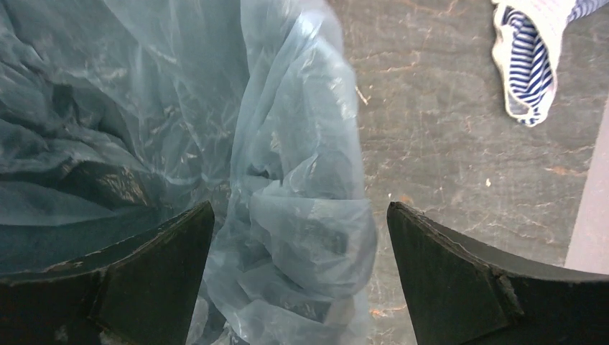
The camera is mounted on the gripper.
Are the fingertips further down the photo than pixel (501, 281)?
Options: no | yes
no
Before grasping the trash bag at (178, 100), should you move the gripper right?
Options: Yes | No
No
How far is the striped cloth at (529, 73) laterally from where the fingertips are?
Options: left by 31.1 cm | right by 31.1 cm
right by 31.1 cm
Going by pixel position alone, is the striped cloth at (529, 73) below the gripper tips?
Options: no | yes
no
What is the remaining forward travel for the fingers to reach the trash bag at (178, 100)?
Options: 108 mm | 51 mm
108 mm
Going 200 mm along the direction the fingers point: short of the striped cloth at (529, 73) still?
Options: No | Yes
Yes
